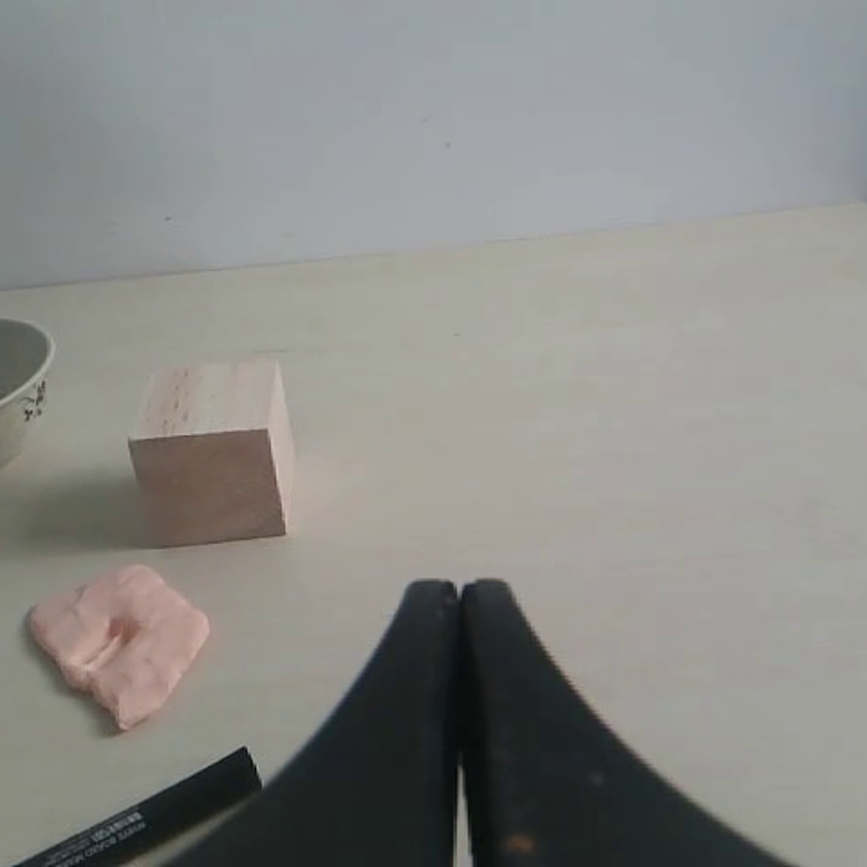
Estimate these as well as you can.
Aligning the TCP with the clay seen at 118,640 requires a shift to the left.
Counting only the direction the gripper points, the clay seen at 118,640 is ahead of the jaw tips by 20 cm.
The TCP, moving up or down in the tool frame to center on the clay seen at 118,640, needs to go 14 cm down.
